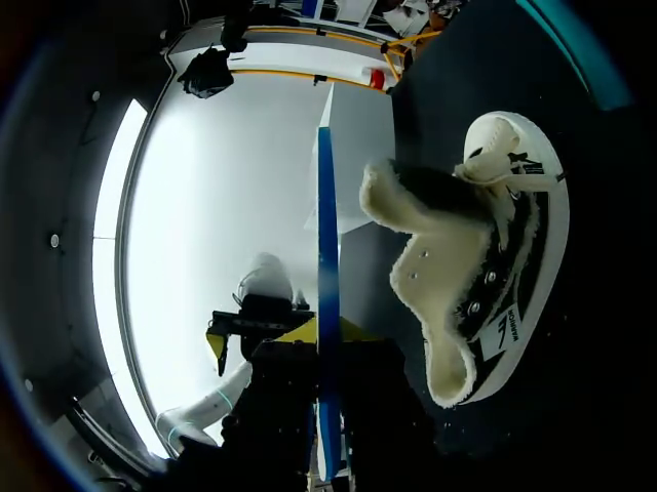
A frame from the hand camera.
the insole at (325,256) depth estimate:
0.1 meters
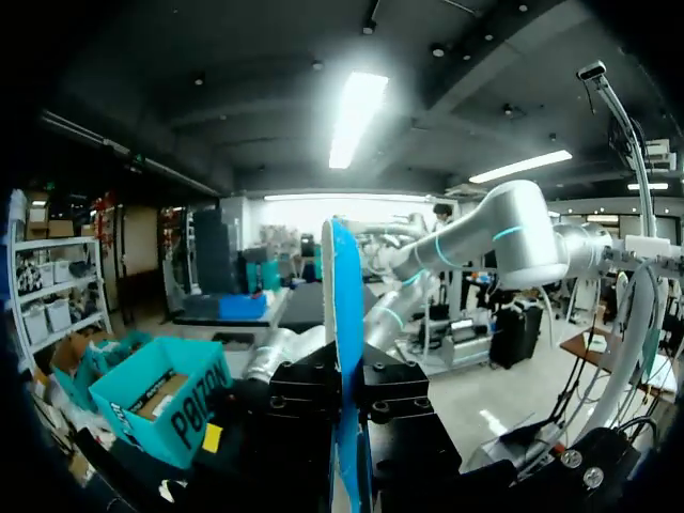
pixel (482,160) depth estimate:
3.3 meters
